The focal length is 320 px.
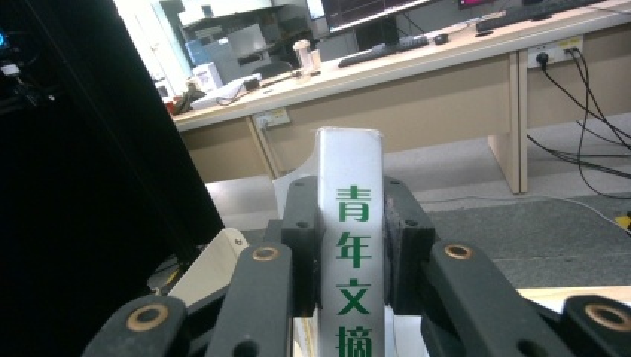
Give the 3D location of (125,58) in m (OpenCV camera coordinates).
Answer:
(-0.758, -0.483, 1.285)

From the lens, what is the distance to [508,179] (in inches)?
62.61

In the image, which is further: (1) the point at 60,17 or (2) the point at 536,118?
(2) the point at 536,118

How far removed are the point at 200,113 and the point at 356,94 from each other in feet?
2.713

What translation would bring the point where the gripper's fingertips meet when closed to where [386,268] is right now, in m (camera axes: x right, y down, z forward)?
(0.010, 0.018, -0.025)

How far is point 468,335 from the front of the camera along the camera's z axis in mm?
53

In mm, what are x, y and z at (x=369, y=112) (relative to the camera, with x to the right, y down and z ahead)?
(248, -305, 1472)

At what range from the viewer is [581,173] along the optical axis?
4.992 feet

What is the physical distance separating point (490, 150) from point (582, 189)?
56.5 centimetres

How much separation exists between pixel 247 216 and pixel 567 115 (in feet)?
5.715

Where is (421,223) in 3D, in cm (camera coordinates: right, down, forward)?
(2.5, 1.1, 7.7)

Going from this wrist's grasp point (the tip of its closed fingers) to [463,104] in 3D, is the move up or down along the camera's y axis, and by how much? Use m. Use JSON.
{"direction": "up", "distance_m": 0.324}

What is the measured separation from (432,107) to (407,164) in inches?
28.79

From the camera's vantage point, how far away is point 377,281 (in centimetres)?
8.7

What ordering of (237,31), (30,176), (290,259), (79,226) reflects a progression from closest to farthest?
(290,259)
(30,176)
(79,226)
(237,31)

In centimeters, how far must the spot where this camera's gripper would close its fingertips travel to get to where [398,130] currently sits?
144.7

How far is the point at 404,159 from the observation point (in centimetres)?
215.8

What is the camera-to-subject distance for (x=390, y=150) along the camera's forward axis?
1557 millimetres

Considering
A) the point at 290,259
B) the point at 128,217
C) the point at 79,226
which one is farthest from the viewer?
the point at 128,217

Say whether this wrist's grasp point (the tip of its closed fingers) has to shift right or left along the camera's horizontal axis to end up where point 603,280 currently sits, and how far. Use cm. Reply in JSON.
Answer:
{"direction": "right", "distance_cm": 93.8}

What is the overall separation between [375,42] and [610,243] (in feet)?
4.726

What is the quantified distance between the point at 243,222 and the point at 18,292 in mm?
1115

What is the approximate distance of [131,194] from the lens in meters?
1.501

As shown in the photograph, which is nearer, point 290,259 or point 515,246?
point 290,259

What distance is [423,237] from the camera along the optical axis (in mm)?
76

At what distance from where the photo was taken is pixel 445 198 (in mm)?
1669
